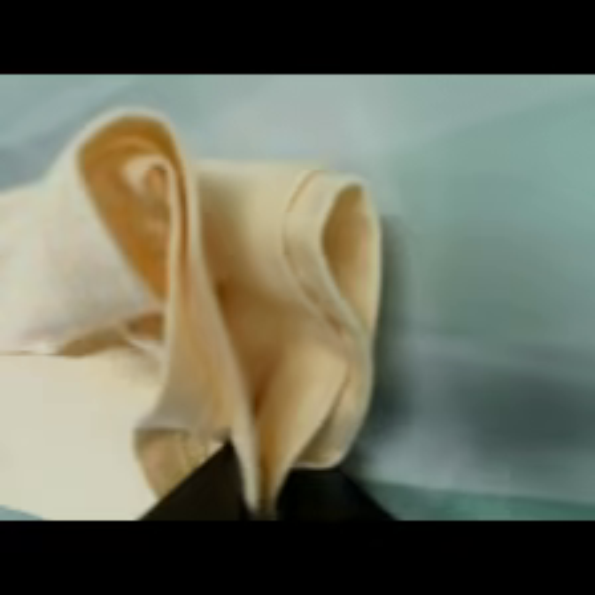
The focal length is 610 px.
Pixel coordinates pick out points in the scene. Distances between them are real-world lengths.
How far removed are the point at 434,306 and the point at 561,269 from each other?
3.0cm

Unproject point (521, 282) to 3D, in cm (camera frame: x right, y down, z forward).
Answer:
(5.6, -1.0, 12.9)

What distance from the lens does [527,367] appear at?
0.453 ft

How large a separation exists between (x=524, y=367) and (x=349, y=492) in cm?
5.0

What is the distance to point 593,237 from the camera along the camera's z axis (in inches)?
4.53

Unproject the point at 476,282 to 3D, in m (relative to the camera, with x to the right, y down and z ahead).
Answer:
(0.048, -0.011, 0.134)

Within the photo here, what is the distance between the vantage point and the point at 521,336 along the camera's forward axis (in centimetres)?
13.5

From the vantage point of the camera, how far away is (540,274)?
0.411 feet

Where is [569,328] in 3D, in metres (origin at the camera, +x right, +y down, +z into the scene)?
(0.065, -0.001, 0.128)

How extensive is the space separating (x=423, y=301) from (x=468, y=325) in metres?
0.012

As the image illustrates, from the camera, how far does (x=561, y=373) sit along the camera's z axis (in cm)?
13.4

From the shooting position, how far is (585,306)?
0.406 feet

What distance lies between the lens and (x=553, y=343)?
13.2cm

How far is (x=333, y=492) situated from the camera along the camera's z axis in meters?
0.145

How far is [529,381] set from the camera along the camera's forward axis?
139 millimetres

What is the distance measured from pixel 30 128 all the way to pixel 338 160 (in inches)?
4.51

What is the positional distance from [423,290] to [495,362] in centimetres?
2.3
